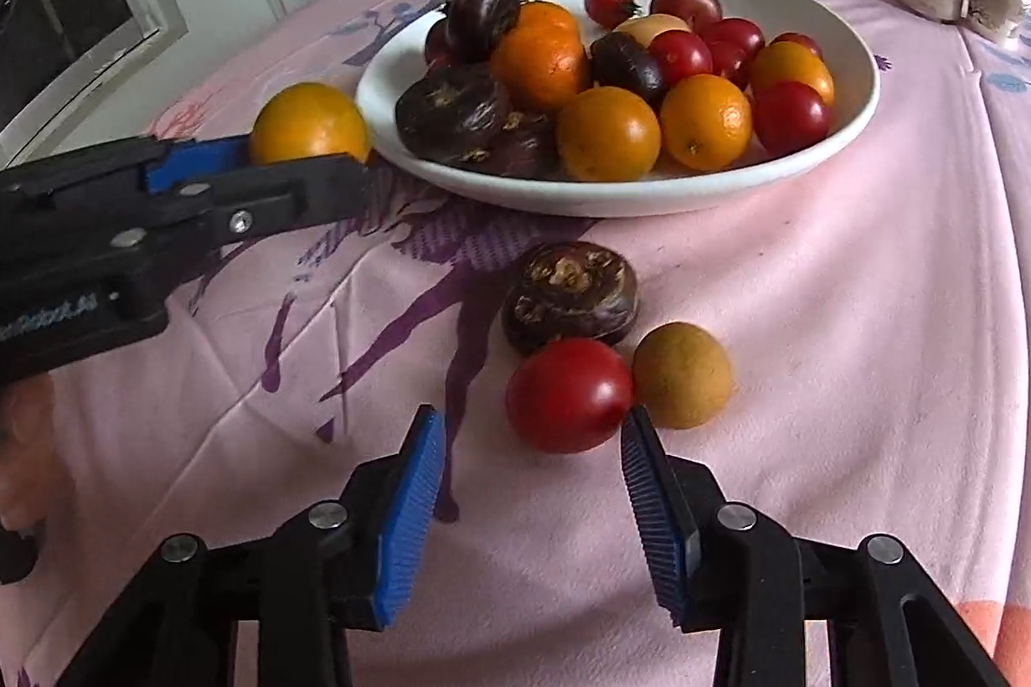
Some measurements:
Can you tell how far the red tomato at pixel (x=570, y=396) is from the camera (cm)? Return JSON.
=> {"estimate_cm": 12.2}
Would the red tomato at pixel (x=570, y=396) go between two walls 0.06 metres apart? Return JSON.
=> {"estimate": true}
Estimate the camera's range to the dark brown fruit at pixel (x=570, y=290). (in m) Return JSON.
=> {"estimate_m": 0.150}
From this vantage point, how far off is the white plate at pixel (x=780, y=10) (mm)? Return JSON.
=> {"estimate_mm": 247}
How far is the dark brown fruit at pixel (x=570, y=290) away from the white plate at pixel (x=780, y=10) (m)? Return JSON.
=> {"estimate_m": 0.233}
